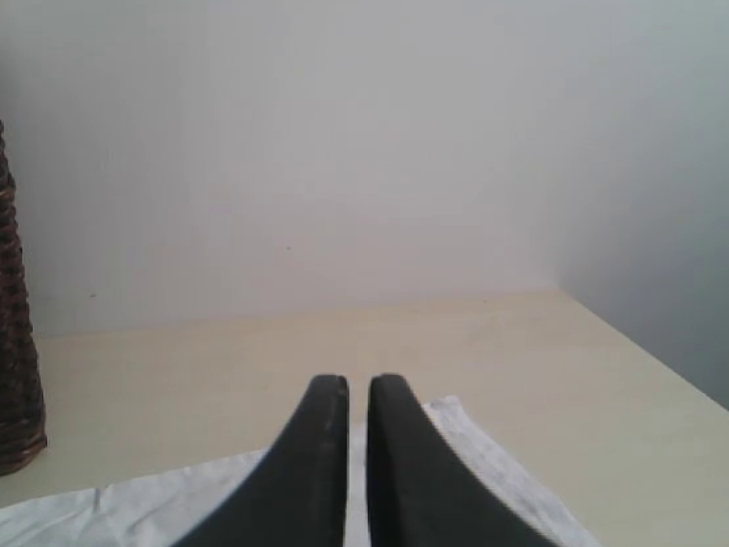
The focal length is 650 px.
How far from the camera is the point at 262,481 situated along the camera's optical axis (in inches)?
3.21

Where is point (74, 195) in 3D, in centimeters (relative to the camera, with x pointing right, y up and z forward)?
(-28.5, 7.7, 63.2)

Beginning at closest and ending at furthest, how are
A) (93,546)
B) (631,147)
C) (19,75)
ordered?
(93,546)
(19,75)
(631,147)

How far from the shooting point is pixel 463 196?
0.723 metres

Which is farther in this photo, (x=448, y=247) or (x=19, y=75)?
(x=448, y=247)

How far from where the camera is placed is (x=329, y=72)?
637 mm

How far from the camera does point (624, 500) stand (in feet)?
1.518

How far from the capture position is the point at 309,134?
2.158 ft

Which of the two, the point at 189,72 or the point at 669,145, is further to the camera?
the point at 669,145

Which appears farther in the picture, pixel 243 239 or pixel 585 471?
pixel 243 239

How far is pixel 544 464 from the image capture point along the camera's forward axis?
497 millimetres

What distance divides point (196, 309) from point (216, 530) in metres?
0.660

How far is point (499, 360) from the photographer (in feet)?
2.111

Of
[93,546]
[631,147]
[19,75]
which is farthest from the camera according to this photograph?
[631,147]

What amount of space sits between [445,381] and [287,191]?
0.834 ft

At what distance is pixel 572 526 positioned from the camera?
43.9 cm

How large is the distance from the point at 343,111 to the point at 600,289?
0.400m

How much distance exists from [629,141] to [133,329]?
59.2cm

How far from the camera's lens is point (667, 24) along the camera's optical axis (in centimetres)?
69.2

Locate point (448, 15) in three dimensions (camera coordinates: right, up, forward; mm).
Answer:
(84, 258, 639)

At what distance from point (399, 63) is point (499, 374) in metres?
0.321

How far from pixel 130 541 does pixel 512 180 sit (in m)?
0.518

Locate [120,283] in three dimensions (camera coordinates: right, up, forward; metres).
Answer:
(-0.256, -0.010, 0.678)
